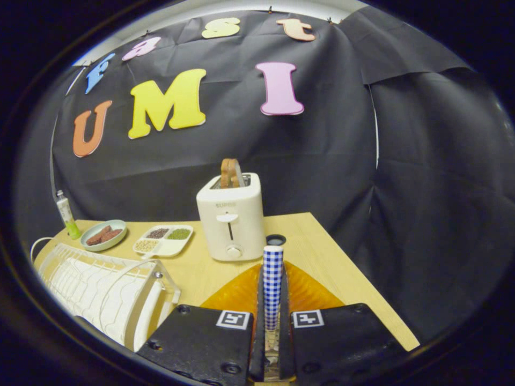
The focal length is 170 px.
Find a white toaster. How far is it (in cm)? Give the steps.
Location: (231, 205)
Edge pixels: (200, 221), (263, 214)
Span in pixels = √((263 − 200)² + (221 − 214)²) = 63 px
Actual span ≈ 12.2 cm
Distance = focal length × actual span / span in pixels = 170 × 12.2 / 63 = 32.9 cm
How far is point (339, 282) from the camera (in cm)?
27.1
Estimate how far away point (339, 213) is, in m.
0.713
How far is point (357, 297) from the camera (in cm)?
22.5
